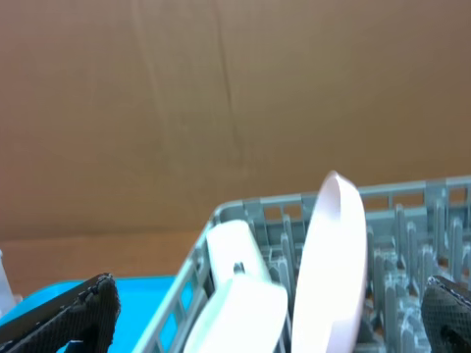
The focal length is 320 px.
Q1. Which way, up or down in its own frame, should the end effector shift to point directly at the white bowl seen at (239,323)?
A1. Move down.

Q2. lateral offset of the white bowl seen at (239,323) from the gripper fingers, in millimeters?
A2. That's 24 mm left.

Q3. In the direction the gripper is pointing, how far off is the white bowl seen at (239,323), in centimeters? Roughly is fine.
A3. About 11 cm along the axis.

